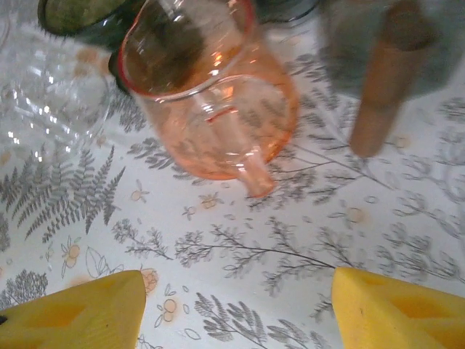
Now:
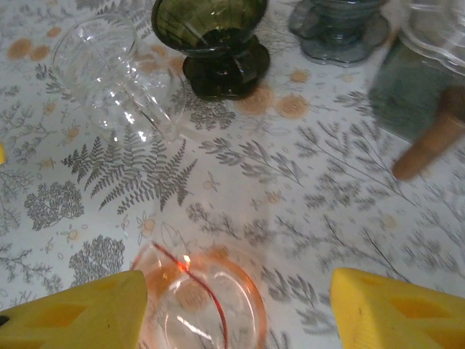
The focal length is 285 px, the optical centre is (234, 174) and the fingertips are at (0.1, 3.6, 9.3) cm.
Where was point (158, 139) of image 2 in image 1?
[87, 149]
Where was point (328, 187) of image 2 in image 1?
[275, 180]
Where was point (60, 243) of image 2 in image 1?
out of view
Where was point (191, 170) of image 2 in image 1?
[119, 181]
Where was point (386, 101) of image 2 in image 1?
[342, 58]
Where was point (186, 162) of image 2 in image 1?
[114, 172]
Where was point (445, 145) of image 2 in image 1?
[396, 91]
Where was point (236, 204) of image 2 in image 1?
[167, 216]
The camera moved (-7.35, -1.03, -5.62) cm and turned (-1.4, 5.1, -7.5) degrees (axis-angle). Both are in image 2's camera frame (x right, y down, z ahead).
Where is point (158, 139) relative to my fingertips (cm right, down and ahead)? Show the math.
In image 1: (87, 149)
Lens distortion: small
Corrected for the turn = (87, 149) rotated by (1.4, -5.1, 7.5) degrees = (58, 119)
Shift in x = 58 - 158 = -100 px
Pixels from centre = 58 - 234 = -176 px
Depth = (focal length * move right - pixels from centre * move ahead) / shift = (285 * (-7.35) - (-176) * (-5.62)) / (-100) = (-2094.75 - 989.12) / (-100) = -3083.87 / (-100) = 30.8 cm
Right of the camera = (x - centre x) * depth / focal length = (158 - 234) * 30.8 / 285 = -8.2 cm
Down from the camera = (y - centre y) * depth / focal length = (139 - 174) * 30.8 / 285 = -3.8 cm
Offset = (right, down, depth) - fingertips = (-8.2, -3.8, 30.8) - (0.1, 3.6, 9.3) = (-8.3, -7.4, 21.5) cm
Would the fingertips close on that exact spot? no
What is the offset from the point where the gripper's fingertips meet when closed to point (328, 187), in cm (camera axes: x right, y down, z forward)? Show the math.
In image 1: (275, 180)
Lens distortion: small
Corrected for the turn = (275, 180) rotated by (1.4, -5.1, 7.5) degrees = (249, 177)
Shift in x = 249 - 328 = -79 px
Pixels from centre = 249 - 234 = 15 px
Depth = (focal length * move right - pixels from centre * move ahead) / shift = (285 * (-7.35) - 15 * (-5.62)) / (-79) = (-2094.75 - (-84.3)) / (-79) = -2010.45 / (-79) = 25.4 cm
Right of the camera = (x - centre x) * depth / focal length = (328 - 234) * 25.4 / 285 = 8.4 cm
Down from the camera = (y - centre y) * depth / focal length = (187 - 174) * 25.4 / 285 = 1.2 cm
Offset = (right, down, depth) - fingertips = (8.4, 1.2, 25.4) - (0.1, 3.6, 9.3) = (8.3, -2.4, 16.1) cm
Would the fingertips close on that exact spot? no
